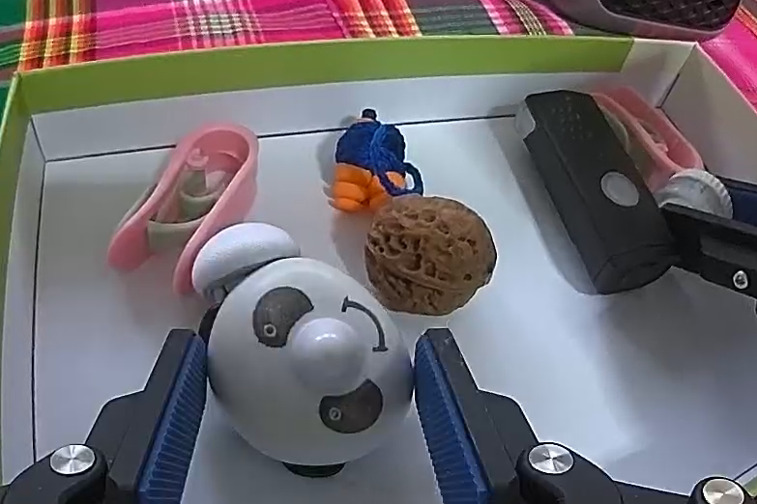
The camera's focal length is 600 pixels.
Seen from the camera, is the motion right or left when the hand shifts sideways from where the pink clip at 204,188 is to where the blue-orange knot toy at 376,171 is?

right

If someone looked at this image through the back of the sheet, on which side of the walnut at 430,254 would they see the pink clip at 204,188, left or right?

right

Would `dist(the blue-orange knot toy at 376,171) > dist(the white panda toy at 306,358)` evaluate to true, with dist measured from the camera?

yes

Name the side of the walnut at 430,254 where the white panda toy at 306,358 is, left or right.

left

